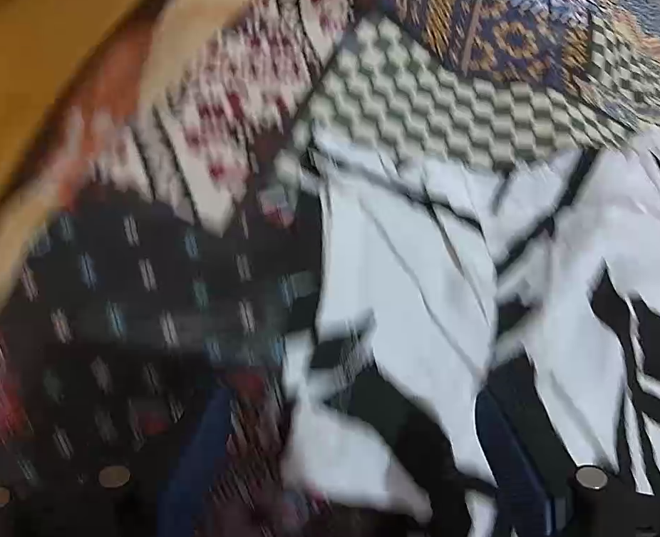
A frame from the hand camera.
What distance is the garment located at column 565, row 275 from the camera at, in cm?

17.6

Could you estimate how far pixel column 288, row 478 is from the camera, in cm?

13.2

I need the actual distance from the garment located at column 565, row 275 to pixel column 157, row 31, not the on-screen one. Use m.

0.283

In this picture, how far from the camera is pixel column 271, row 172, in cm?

19.3

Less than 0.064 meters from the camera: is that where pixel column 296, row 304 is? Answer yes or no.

No.

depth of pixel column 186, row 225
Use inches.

6.2

